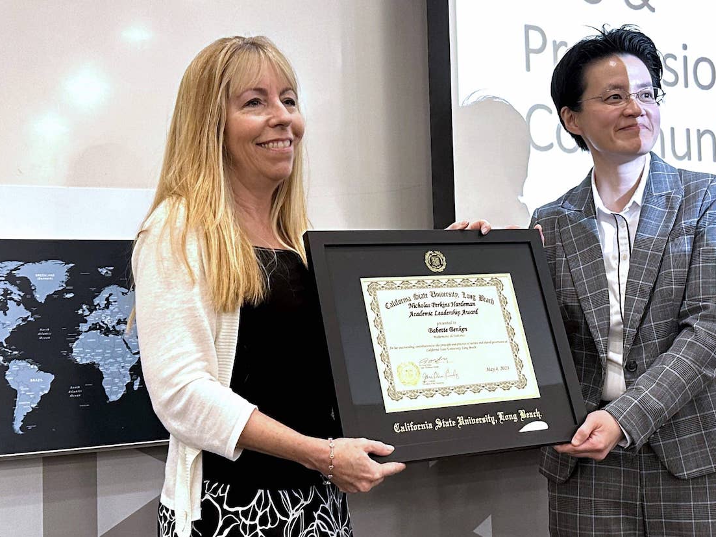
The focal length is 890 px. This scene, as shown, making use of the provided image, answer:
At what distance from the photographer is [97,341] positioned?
1.71 metres

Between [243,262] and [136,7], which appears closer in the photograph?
[243,262]

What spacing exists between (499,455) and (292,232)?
35.5 inches

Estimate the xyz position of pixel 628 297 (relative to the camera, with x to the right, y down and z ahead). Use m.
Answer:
(0.46, 0.05, 1.48)

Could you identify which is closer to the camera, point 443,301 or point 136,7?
point 443,301

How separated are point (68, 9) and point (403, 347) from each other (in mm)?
967

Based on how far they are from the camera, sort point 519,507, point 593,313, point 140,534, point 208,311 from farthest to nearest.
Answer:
point 519,507 > point 140,534 > point 593,313 > point 208,311

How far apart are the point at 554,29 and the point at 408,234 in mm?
889

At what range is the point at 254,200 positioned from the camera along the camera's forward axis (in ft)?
4.72

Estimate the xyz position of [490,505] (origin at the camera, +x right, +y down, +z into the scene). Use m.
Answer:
(0.31, 0.56, 2.06)

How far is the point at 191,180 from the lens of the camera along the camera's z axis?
1.32m

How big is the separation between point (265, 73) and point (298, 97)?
0.31 ft

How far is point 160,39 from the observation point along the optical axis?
181 cm

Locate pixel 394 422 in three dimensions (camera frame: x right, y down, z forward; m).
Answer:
(0.05, 0.22, 1.27)

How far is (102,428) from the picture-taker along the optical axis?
1.70m

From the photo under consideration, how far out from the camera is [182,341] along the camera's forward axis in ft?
4.02

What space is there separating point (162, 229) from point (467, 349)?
490 millimetres

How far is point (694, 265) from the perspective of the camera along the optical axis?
1479mm

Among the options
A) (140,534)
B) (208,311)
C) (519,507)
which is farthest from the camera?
(519,507)

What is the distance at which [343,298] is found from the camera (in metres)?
1.32

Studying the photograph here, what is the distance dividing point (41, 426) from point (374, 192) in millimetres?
827

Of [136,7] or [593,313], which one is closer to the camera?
[593,313]

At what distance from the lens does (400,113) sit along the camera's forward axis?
2.03 metres
